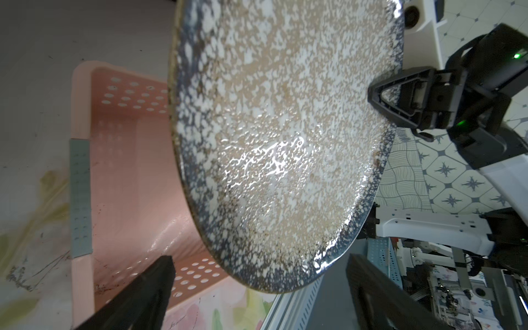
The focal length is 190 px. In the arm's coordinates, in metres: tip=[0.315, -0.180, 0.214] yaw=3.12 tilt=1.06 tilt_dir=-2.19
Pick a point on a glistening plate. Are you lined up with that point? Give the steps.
Glistening plate: pixel (280, 128)
Spot straight below the gripper: (237, 261)
Gap right in the image ~ 0.014 m
Gap up in the image ~ 0.077 m
Image right, in the arm's axes = (cos(yaw), sin(yaw)) = (cos(3.12), sin(3.12)) = (-1.000, 0.022)
Image up, in the arm's axes = (-sin(yaw), cos(yaw)) = (-0.022, -1.000)
Move = gap right * image right + gap up * image up = 0.014 * (-1.000, 0.022) + 0.077 * (-0.022, -1.000) = (-0.016, -0.077) m
Target = tip + move = (0.315, -0.180) + (-0.016, -0.077) = (0.299, -0.257) m
Distance to move = sqrt((-0.016)**2 + (-0.077)**2) = 0.079 m
Lined up (within 0.02 m)? 0.079 >= 0.02, so no
